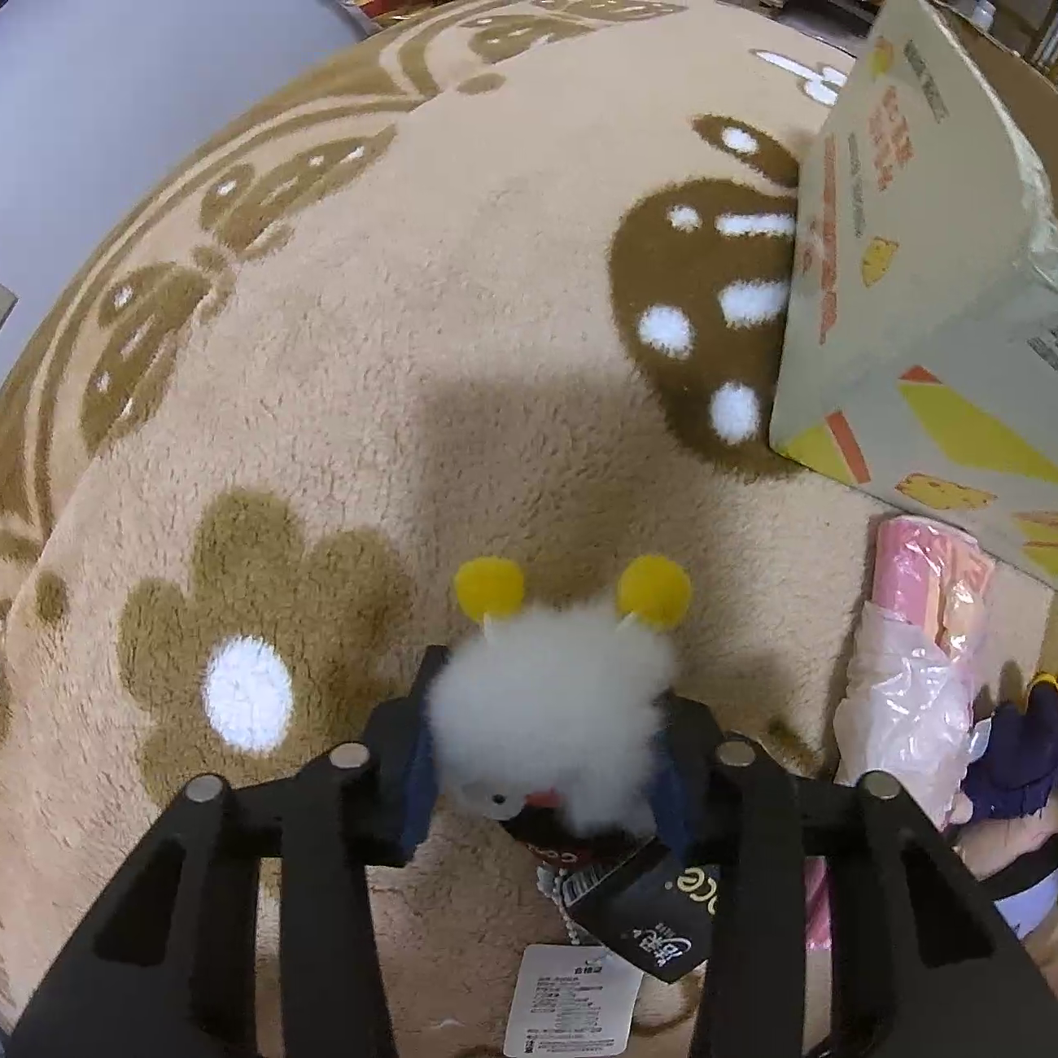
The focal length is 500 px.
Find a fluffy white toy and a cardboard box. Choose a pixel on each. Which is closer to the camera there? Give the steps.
Fluffy white toy: pixel (546, 714), depth ≈ 9.2 cm
Cardboard box: pixel (921, 347), depth ≈ 6.3 cm
Depths: 6.3 < 9.2
Closer: cardboard box
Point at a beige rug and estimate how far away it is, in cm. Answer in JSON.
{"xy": [369, 351], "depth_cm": 14.3}
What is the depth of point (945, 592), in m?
0.109
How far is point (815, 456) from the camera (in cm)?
12.4
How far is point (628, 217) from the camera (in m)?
0.148
